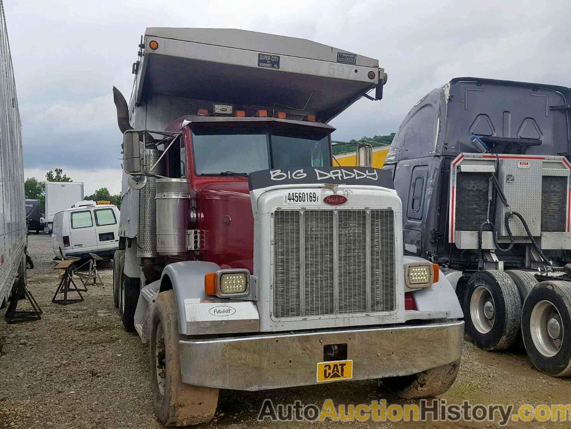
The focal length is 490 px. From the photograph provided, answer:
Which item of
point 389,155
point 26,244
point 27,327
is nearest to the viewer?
point 27,327

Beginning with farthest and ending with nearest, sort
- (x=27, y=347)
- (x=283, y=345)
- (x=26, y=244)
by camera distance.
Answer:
(x=26, y=244) → (x=27, y=347) → (x=283, y=345)

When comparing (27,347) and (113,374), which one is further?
(27,347)

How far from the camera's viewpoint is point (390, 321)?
12.5 feet

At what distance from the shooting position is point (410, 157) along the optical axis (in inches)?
330

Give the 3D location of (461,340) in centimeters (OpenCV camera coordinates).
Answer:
(144, 103, 401)

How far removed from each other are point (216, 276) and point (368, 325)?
1245 mm

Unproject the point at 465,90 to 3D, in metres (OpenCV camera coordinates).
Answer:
(2.78, -1.91, 7.49)

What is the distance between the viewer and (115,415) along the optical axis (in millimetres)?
4122

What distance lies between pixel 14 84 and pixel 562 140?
955cm

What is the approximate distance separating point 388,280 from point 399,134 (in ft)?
18.9

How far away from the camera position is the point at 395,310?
384 centimetres

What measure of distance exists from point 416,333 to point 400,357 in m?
0.22

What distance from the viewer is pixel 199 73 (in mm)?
5512

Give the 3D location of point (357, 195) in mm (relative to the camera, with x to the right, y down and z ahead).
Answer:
(555, -144, 3720)

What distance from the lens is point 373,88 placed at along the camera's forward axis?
609 cm

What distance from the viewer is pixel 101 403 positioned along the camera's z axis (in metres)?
4.38

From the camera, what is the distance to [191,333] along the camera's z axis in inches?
134

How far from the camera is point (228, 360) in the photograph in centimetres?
339

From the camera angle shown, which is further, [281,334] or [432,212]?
[432,212]

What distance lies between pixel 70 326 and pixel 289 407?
4689mm

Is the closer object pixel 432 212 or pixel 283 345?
pixel 283 345

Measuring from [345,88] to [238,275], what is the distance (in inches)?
134
